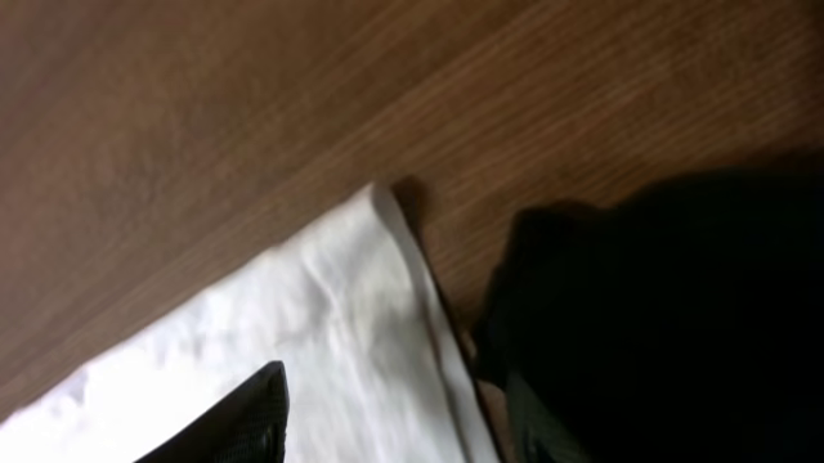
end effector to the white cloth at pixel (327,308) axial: 3 cm
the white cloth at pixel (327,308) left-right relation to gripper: left
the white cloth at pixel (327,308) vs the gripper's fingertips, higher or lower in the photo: higher
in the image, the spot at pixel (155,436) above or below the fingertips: below
